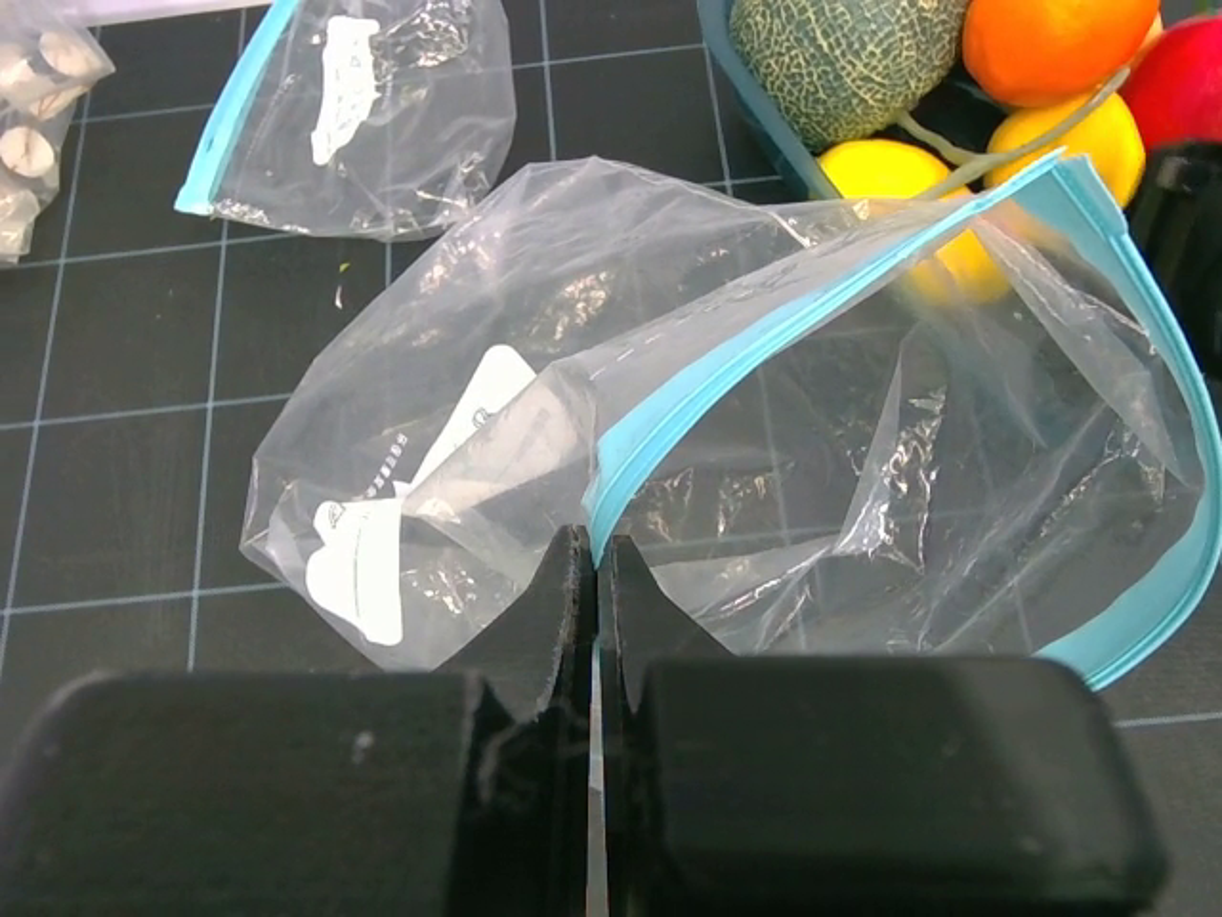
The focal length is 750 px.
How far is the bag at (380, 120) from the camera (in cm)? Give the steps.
Real size ≈ 17.6 cm
Opposite edges: (210, 120), (514, 120)
Size in pixels = 514 - 210 = 304 px
Distance from the camera = focal length · real size / size in pixels = 750 · 17.6 / 304 = 43.4 cm
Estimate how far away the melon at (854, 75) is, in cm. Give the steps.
Real size ≈ 9.3 cm
Opposite edges: (755, 75), (944, 75)
Size in pixels = 944 - 755 = 189 px
Distance from the camera = focal length · real size / size in pixels = 750 · 9.3 / 189 = 36.9 cm
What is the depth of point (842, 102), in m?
0.37
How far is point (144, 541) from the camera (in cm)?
40.2
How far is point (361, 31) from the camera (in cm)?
47.2
